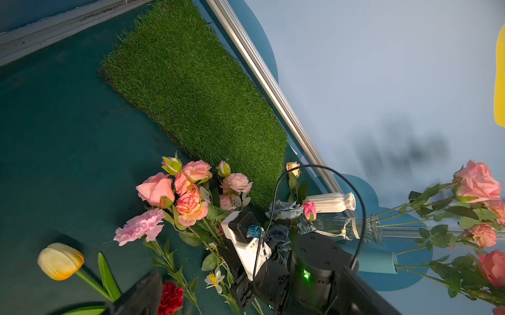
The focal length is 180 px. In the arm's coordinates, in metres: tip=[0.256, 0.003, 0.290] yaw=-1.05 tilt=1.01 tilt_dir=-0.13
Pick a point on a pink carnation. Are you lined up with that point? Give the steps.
Pink carnation: pixel (141, 225)
Where the gripper would land if lowered straight down: (139, 240)
Error right in the picture ≈ -0.002 m
Error up in the picture ≈ 0.018 m
Picture right, in the arm's axes = (cos(yaw), sin(yaw)) = (cos(-1.05), sin(-1.05)) = (0.498, -0.867)
Picture up, in the arm's axes = (-sin(yaw), cos(yaw)) = (0.867, 0.498)
Move = error right * picture right + error up * picture up = -0.002 * (0.498, -0.867) + 0.018 * (0.867, 0.498) = (0.015, 0.011) m
Target = tip + move = (0.256, 0.003) + (0.015, 0.011) = (0.271, 0.014) m
Length of the move = sqrt(0.015^2 + 0.011^2) = 0.019 m
Lined up (within 0.02 m)? 0.019 < 0.02, so yes
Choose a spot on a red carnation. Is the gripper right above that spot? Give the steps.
Red carnation: pixel (169, 302)
Where the gripper would land if lowered straight down: (139, 240)
Error right in the picture ≈ -0.034 m, after correcting for the viewing angle (in raw pixels, the point is right of the landing spot)
Error up in the picture ≈ -0.011 m
Picture right, in the arm's axes = (cos(yaw), sin(yaw)) = (cos(-1.05), sin(-1.05)) = (0.498, -0.867)
Picture up, in the arm's axes = (-sin(yaw), cos(yaw)) = (0.867, 0.498)
Move = error right * picture right + error up * picture up = -0.034 * (0.498, -0.867) + (-0.011) * (0.867, 0.498) = (-0.026, 0.024) m
Target = tip + move = (0.256, 0.003) + (-0.026, 0.024) = (0.230, 0.027) m
Length of the move = sqrt((-0.026)^2 + 0.024^2) = 0.035 m
Lined up (within 0.02 m)? 0.035 >= 0.02, so no
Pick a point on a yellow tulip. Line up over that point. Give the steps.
Yellow tulip: pixel (60, 260)
Where the gripper would land if lowered straight down: (139, 240)
Error right in the picture ≈ -0.076 m
Error up in the picture ≈ -0.020 m
Picture right, in the arm's axes = (cos(yaw), sin(yaw)) = (cos(-1.05), sin(-1.05)) = (0.498, -0.867)
Picture up, in the arm's axes = (-sin(yaw), cos(yaw)) = (0.867, 0.498)
Move = error right * picture right + error up * picture up = -0.076 * (0.498, -0.867) + (-0.020) * (0.867, 0.498) = (-0.055, 0.056) m
Target = tip + move = (0.256, 0.003) + (-0.055, 0.056) = (0.201, 0.059) m
Length of the move = sqrt((-0.055)^2 + 0.056^2) = 0.078 m
Lined up before the move (within 0.02 m)? 0.078 >= 0.02, so no
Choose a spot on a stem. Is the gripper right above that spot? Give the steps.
Stem: pixel (93, 284)
Where the gripper would land if lowered straight down: (139, 240)
Error right in the picture ≈ -0.037 m
Error up in the picture ≈ -0.056 m
Picture right, in the arm's axes = (cos(yaw), sin(yaw)) = (cos(-1.05), sin(-1.05)) = (0.498, -0.867)
Picture up, in the arm's axes = (-sin(yaw), cos(yaw)) = (0.867, 0.498)
Move = error right * picture right + error up * picture up = -0.037 * (0.498, -0.867) + (-0.056) * (0.867, 0.498) = (-0.067, 0.004) m
Target = tip + move = (0.256, 0.003) + (-0.067, 0.004) = (0.189, 0.007) m
Length of the move = sqrt((-0.067)^2 + 0.004^2) = 0.067 m
Lined up (within 0.02 m)? 0.067 >= 0.02, so no
